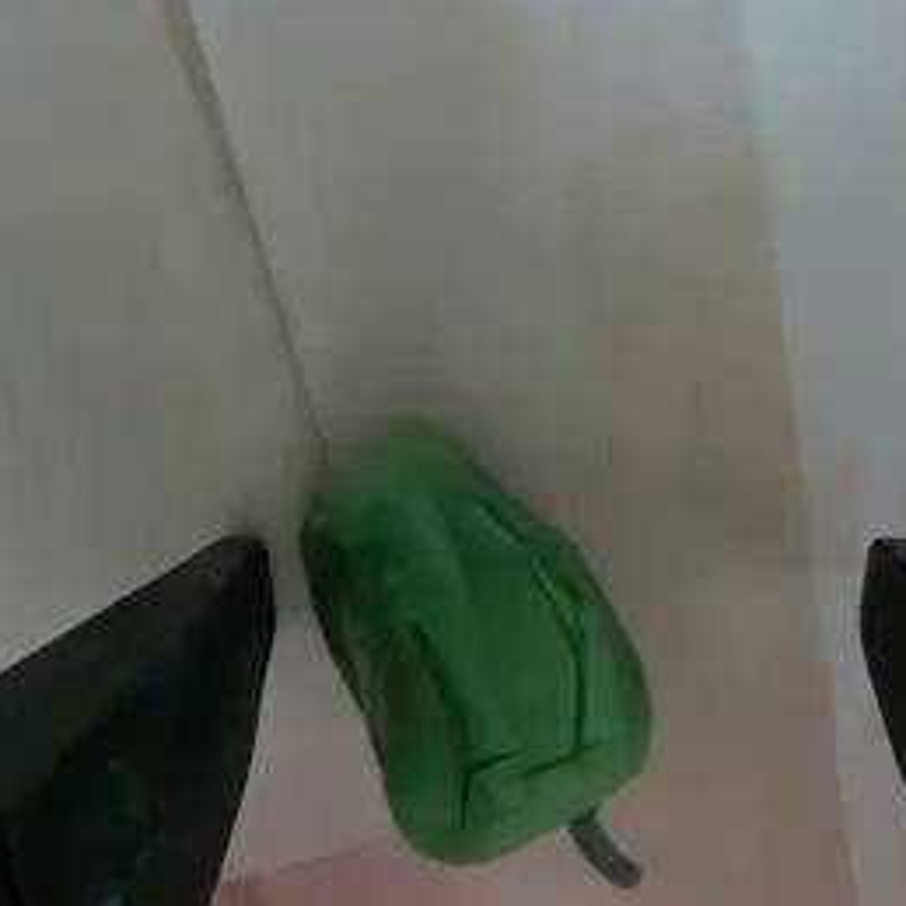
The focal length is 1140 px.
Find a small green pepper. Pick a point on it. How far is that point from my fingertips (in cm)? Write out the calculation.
Where the fingertips would meet: at (567, 595), depth ~ 10.9 cm
Small green pepper: at (473, 666), depth ~ 9.4 cm
Forward = object depth - fingertip depth = 9.4 - 10.9 = -1.5 cm
Right of the fingertips ~ -0.9 cm
Down from the fingertips ~ 0.3 cm
Straight-line distance = sqrt(forward**2 + right**2 + down**2) = sqrt((-1.5)**2 + (-0.9)**2 + 0.3**2) = 1.8 cm
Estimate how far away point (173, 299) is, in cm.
9.7
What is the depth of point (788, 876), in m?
0.13
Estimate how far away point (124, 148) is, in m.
0.09
